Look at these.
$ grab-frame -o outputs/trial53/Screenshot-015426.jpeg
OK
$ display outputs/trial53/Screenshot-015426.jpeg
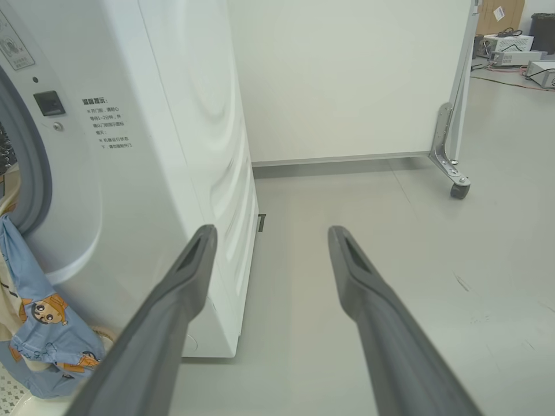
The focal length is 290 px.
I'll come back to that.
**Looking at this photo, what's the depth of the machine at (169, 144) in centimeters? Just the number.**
27.3

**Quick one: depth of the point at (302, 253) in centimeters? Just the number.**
70.8

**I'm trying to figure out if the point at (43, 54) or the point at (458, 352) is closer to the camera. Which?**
point at (43, 54)

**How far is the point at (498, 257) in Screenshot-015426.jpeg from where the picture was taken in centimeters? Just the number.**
65.5

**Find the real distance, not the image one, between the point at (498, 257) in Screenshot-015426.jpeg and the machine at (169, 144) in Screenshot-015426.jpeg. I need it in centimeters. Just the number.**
73.3

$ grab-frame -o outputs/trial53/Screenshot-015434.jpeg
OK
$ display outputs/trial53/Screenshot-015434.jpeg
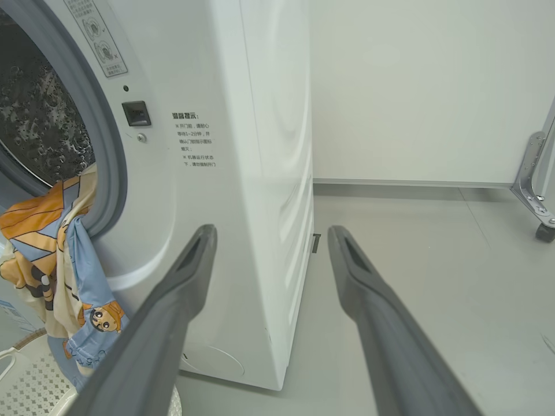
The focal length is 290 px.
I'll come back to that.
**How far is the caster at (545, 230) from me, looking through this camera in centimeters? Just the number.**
71.6

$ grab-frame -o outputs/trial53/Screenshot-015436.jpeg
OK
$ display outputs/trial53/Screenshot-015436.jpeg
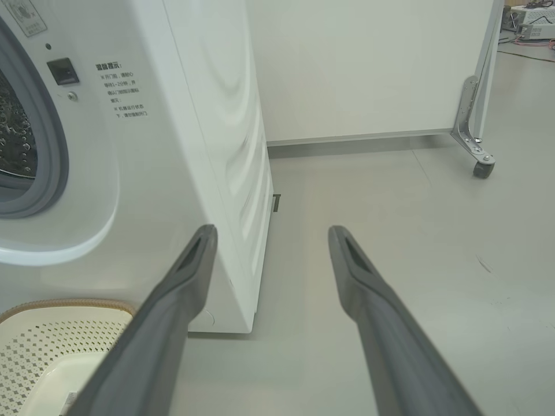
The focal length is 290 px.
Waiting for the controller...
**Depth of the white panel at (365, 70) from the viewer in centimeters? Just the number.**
77.1

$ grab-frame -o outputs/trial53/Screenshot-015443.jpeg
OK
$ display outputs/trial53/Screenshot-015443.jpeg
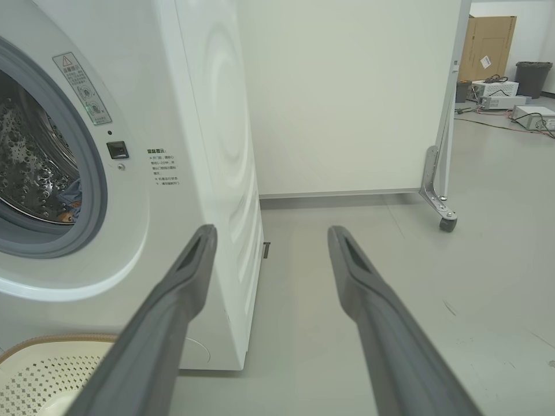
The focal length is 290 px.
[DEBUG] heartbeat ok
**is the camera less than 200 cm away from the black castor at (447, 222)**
Yep.

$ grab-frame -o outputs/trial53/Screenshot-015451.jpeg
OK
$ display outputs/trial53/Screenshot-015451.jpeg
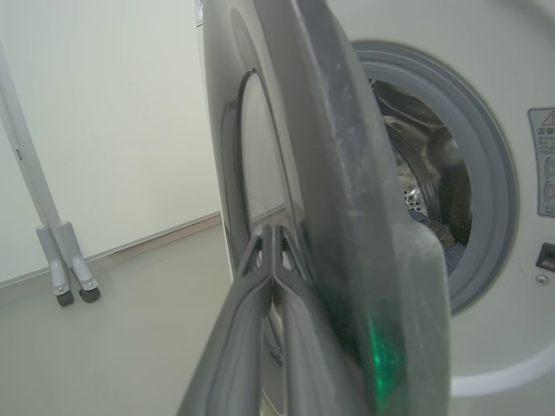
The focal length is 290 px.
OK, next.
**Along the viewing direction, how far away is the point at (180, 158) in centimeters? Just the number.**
107.9

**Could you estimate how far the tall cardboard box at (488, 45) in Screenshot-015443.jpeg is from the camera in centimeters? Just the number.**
232.9

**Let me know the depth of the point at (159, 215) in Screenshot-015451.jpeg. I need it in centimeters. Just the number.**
110.0

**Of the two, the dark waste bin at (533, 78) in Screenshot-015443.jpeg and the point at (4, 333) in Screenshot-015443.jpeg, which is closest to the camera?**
point at (4, 333) in Screenshot-015443.jpeg

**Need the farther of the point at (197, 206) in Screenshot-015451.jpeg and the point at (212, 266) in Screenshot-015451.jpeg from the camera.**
point at (197, 206) in Screenshot-015451.jpeg

